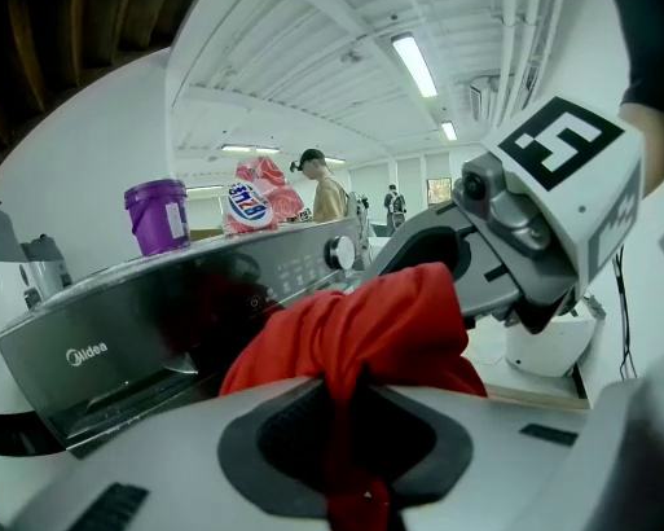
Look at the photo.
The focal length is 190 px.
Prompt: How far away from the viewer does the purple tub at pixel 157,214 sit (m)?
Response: Depth: 0.363 m.

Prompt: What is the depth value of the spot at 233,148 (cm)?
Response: About 297.0 cm.

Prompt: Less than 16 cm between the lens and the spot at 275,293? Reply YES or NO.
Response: NO

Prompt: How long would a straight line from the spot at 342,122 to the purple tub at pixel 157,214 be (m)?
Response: Estimated: 3.985 m.

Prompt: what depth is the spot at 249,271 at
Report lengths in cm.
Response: I'd estimate 22.6 cm.

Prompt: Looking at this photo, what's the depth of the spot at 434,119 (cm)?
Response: It's about 292.8 cm away.

